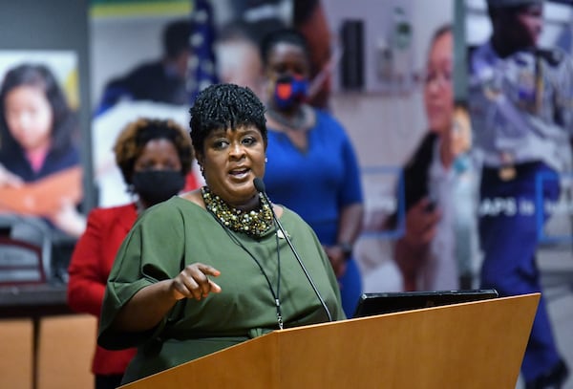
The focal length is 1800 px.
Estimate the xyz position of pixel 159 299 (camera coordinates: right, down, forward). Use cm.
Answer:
(-27, 22, 376)

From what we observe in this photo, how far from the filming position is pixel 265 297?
4129mm

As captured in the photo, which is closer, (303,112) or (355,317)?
(355,317)

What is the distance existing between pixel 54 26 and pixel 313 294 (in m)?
5.48

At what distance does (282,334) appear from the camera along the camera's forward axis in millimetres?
3215

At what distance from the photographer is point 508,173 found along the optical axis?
392 inches

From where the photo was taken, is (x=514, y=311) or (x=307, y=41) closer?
(x=514, y=311)

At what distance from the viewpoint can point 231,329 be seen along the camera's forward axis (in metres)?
4.04

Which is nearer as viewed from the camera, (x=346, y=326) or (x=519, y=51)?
(x=346, y=326)

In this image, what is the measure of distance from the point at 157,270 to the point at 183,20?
5605mm

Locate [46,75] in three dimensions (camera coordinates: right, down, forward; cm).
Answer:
(-126, -63, 945)

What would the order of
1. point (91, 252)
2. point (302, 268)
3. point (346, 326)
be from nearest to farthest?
point (346, 326), point (302, 268), point (91, 252)

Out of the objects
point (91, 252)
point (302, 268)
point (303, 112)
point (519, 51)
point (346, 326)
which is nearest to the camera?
point (346, 326)

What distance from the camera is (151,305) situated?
3.81 m

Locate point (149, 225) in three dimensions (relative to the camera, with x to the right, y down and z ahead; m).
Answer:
(-0.32, 0.07, 4.14)

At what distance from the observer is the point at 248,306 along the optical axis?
4.07 metres

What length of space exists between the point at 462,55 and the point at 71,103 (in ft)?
7.06

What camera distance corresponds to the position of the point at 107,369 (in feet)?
19.1

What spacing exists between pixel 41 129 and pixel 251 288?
549cm

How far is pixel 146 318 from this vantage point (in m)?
3.89

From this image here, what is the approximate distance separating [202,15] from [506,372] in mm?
5549

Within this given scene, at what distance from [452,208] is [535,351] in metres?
0.91

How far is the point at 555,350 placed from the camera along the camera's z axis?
984 centimetres
